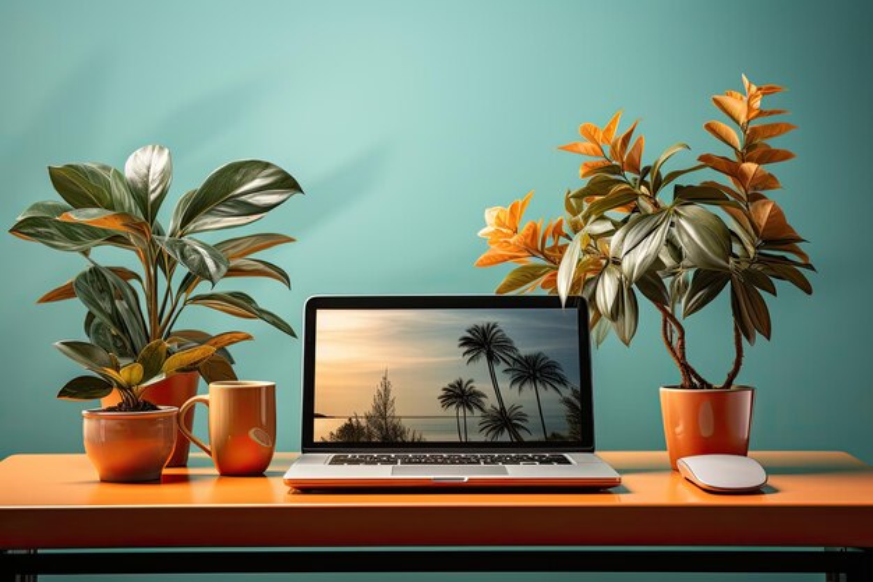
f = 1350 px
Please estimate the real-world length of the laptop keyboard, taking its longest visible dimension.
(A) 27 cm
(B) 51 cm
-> (A)
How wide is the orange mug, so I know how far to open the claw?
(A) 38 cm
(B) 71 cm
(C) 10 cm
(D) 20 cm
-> (C)
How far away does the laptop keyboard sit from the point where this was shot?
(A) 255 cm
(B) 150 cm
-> (B)
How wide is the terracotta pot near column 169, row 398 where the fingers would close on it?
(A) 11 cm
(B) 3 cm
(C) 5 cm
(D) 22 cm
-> (A)
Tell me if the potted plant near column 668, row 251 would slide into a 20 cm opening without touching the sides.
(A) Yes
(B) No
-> (B)
